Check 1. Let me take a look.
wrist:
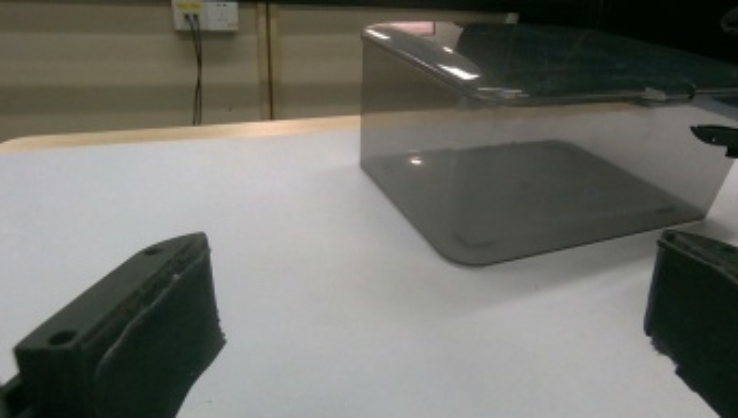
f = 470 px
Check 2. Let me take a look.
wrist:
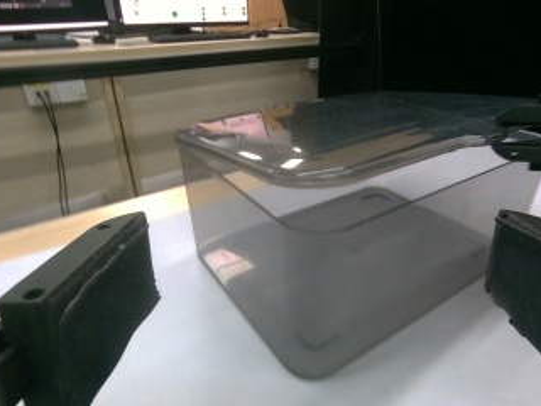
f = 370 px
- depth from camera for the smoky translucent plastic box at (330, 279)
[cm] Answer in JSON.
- {"answer_cm": 16.8}
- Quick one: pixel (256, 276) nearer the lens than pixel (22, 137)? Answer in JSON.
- {"answer": true}
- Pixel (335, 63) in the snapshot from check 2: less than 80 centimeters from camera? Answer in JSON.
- {"answer": false}
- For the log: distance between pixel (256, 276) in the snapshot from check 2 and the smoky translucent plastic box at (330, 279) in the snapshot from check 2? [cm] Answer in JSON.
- {"answer_cm": 5.2}
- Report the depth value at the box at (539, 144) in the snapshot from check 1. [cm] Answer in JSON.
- {"answer_cm": 23.0}
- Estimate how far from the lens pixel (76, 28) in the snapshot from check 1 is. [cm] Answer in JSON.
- {"answer_cm": 121.0}
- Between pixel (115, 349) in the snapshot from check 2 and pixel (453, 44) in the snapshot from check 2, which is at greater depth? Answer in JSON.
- {"answer": "pixel (453, 44) in the snapshot from check 2"}
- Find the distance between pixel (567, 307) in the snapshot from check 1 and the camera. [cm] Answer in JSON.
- {"answer_cm": 23.5}
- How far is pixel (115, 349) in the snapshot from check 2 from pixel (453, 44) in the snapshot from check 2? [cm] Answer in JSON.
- {"answer_cm": 146.7}
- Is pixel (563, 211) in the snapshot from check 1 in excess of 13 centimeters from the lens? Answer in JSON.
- {"answer": true}
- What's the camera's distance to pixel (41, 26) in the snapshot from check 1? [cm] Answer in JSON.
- {"answer_cm": 118.0}
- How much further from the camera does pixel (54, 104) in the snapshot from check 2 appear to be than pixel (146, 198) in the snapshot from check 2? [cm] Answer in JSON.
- {"answer_cm": 75.3}
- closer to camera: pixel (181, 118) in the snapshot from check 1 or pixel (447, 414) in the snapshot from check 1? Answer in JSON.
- {"answer": "pixel (447, 414) in the snapshot from check 1"}
